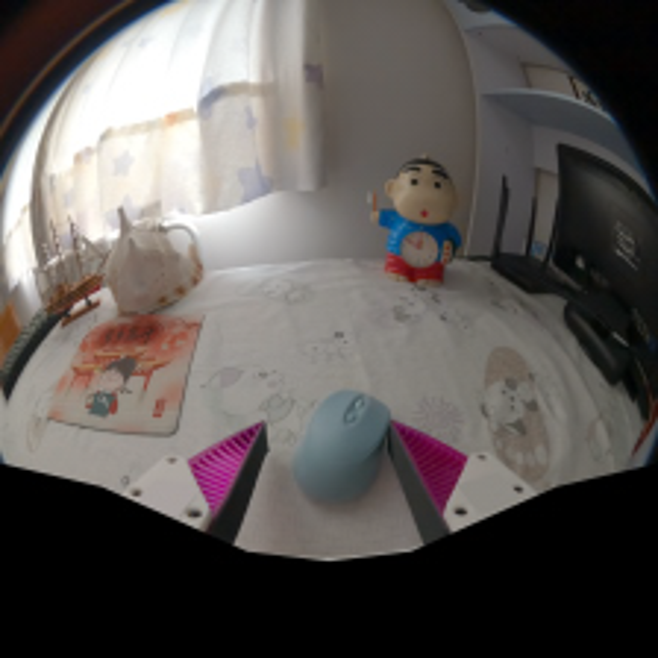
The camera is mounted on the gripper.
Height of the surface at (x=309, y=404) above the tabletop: 0cm.
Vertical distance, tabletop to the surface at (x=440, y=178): 19cm.
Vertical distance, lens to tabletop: 20cm.
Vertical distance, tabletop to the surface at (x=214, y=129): 30cm.
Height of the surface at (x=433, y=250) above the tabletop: 7cm.
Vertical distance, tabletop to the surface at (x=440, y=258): 5cm.
